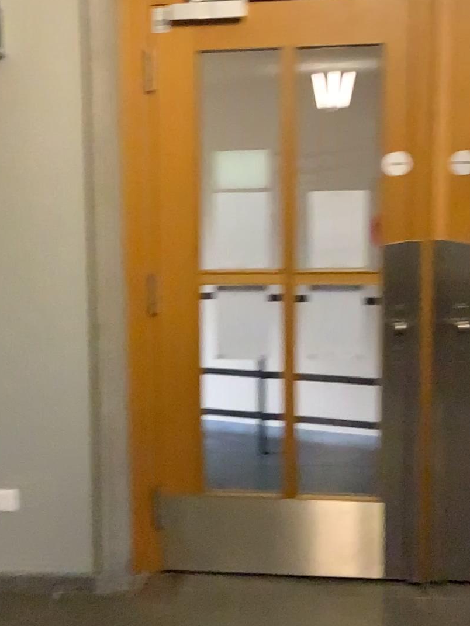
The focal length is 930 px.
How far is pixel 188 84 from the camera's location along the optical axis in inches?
139

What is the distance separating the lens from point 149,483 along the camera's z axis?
3764mm

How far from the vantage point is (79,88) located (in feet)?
11.2

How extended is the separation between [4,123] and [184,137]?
26.9 inches

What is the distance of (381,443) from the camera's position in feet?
12.2

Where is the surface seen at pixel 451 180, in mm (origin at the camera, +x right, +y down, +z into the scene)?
(808, -495, 3530)

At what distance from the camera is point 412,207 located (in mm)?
3546

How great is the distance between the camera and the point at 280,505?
3.73 m

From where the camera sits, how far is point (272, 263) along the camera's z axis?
12.0ft

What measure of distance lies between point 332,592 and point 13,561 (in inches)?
49.3

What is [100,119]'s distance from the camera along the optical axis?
11.4 ft

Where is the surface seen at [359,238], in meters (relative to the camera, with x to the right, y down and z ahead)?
(0.47, -0.29, 3.59)

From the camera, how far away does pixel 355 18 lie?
346 centimetres

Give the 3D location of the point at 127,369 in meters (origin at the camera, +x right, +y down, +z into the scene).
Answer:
(-0.43, 0.22, 3.70)

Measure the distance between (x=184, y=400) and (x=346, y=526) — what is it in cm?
81
